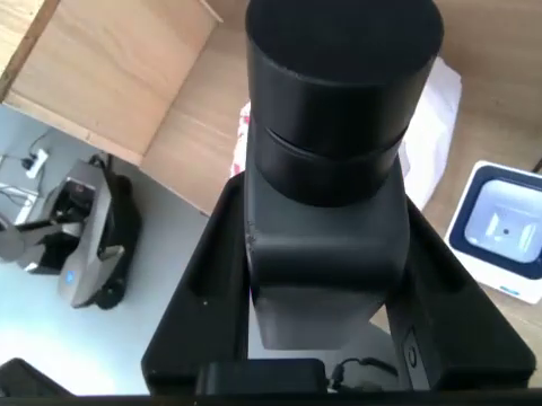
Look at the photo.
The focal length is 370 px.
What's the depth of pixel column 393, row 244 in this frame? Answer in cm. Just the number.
8.0
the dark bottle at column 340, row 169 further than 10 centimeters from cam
No
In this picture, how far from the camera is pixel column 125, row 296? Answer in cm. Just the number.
172.2
